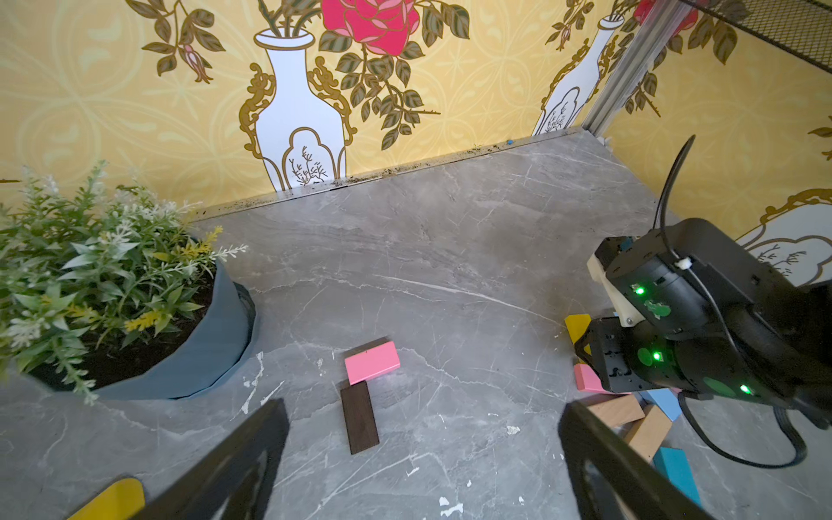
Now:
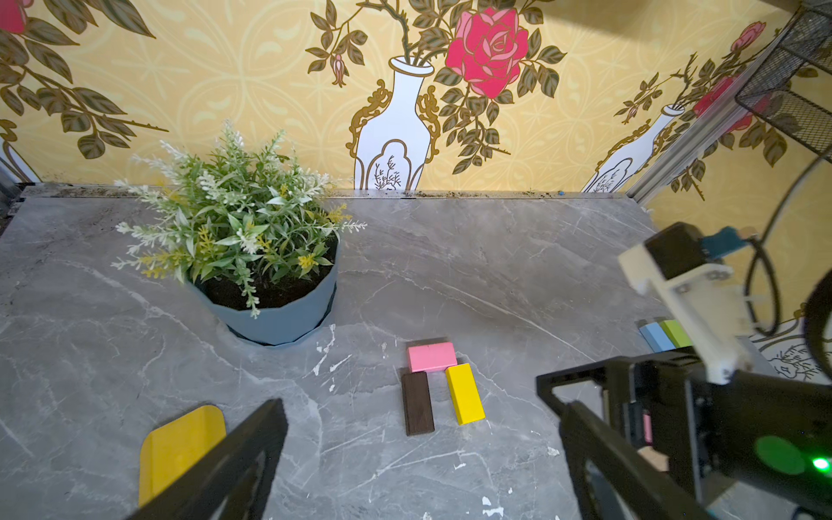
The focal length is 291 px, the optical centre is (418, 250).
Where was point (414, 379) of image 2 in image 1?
[353, 392]
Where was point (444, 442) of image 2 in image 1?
[394, 450]
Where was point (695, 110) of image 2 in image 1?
[637, 17]
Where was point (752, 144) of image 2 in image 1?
[700, 42]
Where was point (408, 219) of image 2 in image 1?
[337, 213]
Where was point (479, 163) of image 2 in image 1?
[407, 131]
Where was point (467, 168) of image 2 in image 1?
[397, 140]
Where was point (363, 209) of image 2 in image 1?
[285, 214]
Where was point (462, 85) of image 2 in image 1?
[355, 48]
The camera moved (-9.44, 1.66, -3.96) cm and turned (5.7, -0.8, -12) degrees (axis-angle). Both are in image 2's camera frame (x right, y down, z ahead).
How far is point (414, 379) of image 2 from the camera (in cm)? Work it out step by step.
In image 1: (353, 392)
Lens distortion: small, but non-square pixels can throw off triangulation
Estimated depth ~ 34.5 cm
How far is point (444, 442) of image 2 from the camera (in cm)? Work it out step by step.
In image 1: (394, 450)
Lens distortion: small, but non-square pixels can throw off triangulation
Estimated depth ~ 32.7 cm
